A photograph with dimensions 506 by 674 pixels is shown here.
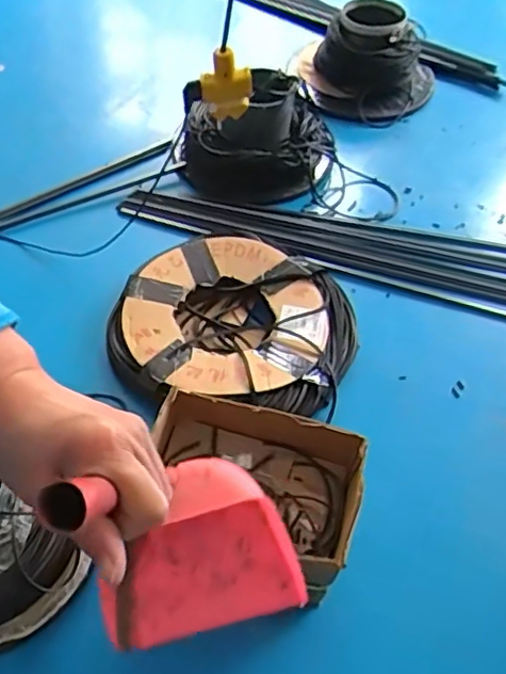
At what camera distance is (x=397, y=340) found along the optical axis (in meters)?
1.534

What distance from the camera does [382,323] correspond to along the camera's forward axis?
5.108 feet

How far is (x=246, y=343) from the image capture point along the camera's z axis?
1420mm

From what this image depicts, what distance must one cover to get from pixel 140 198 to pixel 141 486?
5.066ft

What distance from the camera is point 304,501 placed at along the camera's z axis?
117.0cm

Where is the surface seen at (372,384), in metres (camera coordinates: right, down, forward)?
(0.268, 0.110, 1.471)

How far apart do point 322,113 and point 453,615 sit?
149.4 cm

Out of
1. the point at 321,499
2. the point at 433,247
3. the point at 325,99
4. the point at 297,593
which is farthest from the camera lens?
the point at 325,99

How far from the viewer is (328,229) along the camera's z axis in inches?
68.40

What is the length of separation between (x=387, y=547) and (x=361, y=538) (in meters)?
0.054

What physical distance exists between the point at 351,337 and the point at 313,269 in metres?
0.200

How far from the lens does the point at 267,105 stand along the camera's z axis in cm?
173.4

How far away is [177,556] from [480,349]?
967 millimetres

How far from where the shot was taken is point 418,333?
1.549 metres

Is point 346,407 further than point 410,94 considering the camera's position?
No

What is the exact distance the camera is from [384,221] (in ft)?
5.757

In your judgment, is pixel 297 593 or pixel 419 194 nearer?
pixel 297 593

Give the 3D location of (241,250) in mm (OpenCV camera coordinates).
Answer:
(-32, -212, 1558)

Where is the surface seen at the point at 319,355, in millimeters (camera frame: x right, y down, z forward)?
(141, 42, 1392)

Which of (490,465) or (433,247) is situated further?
(433,247)

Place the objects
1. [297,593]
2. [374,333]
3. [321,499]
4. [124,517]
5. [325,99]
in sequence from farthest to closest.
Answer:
[325,99] → [374,333] → [321,499] → [297,593] → [124,517]

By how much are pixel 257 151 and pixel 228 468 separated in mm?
1132

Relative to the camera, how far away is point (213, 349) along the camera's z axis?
1422 mm
